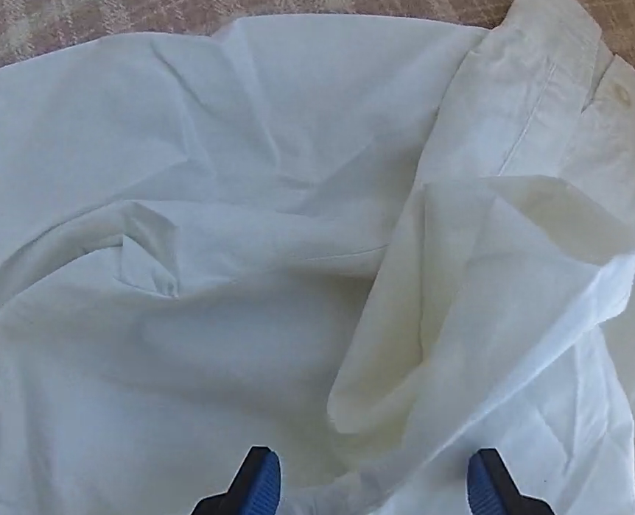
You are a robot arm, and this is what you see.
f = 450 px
The camera is separated from point (495, 393) by 10 centimeters.
The camera sees point (353, 63) at a depth of 21 centimeters.
distance from point (331, 169) to point (198, 90) is roughly 7 centimeters
Point (368, 250) appears at a camera distance of 20 centimeters.
Along the camera's viewing axis, point (215, 150) is 20 centimeters out.
Looking through the camera, point (362, 23) is about 21 centimeters away.
The vector from point (495, 393) to point (368, 250) has a length of 11 centimeters.
Point (331, 169) has a depth from the camera of 21 centimeters.
